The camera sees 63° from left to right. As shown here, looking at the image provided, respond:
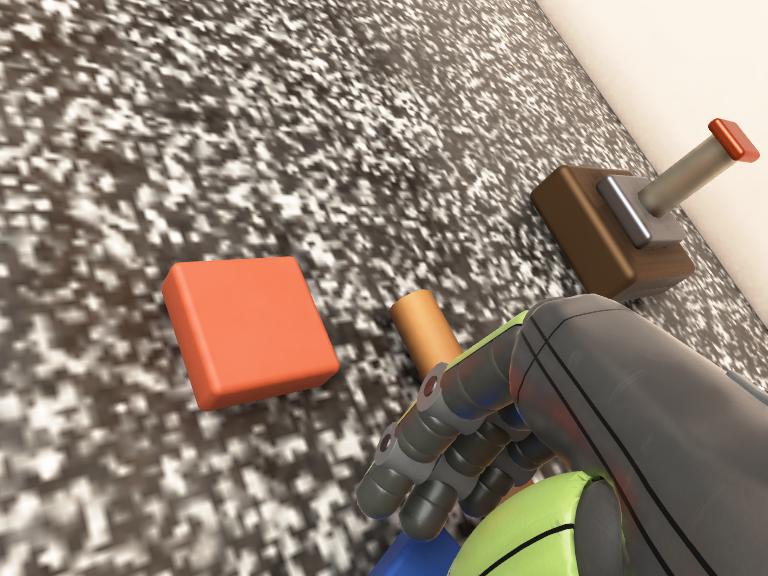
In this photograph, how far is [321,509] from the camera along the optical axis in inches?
8.54

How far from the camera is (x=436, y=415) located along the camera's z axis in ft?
0.566

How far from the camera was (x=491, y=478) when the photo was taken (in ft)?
0.661

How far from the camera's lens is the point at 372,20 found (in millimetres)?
435

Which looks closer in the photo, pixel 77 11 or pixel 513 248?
pixel 77 11

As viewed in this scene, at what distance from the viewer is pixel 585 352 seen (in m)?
0.113

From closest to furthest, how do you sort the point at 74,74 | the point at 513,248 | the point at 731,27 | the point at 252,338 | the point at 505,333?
the point at 505,333, the point at 252,338, the point at 74,74, the point at 513,248, the point at 731,27

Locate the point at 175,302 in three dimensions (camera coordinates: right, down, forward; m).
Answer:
(-0.073, 0.005, 0.218)

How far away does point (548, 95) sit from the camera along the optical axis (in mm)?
536

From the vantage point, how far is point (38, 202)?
8.74 inches

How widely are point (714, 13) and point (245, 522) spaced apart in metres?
0.553

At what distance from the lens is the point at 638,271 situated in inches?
14.51

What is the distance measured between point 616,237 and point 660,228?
33 mm

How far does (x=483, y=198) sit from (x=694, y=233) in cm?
26.4

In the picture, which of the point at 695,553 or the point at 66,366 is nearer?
the point at 695,553

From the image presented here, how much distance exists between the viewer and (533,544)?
93 millimetres

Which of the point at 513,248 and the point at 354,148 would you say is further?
the point at 513,248

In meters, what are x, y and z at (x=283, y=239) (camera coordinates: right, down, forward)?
(-0.045, -0.022, 0.277)

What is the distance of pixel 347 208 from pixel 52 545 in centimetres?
19.4

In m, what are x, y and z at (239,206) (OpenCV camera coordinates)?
(-0.064, -0.036, 0.273)

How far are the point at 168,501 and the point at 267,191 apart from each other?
147mm

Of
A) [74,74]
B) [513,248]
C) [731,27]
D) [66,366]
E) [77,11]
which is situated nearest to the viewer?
[66,366]

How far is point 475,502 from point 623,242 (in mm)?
233
